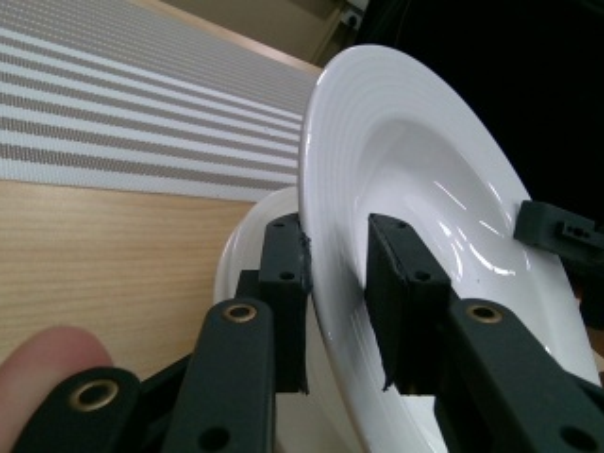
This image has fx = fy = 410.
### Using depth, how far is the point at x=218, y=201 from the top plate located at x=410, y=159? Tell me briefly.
distance from the point at x=218, y=201 to the top plate located at x=410, y=159 is roughly 5 in

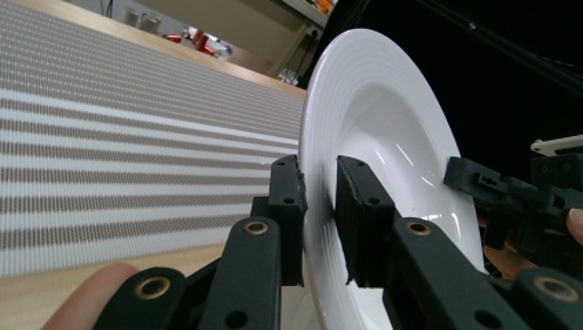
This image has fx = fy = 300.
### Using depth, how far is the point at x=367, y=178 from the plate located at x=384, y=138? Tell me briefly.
distance from the point at x=367, y=178 to the plate located at x=384, y=138 is roughly 5 in

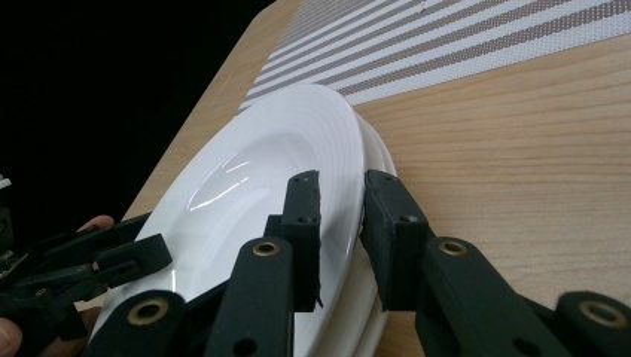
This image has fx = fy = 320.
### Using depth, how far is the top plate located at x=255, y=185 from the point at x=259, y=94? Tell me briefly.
distance from the top plate located at x=255, y=185 to the point at x=259, y=94 is roughly 8 in

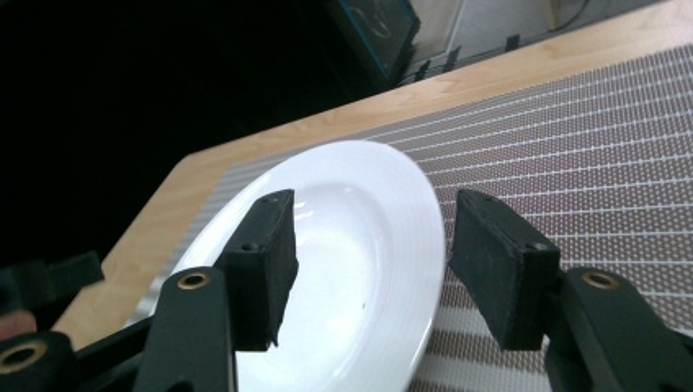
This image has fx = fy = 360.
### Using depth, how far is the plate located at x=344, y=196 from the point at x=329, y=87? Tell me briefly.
distance from the plate located at x=344, y=196 to the point at x=329, y=87 is roughly 49 in

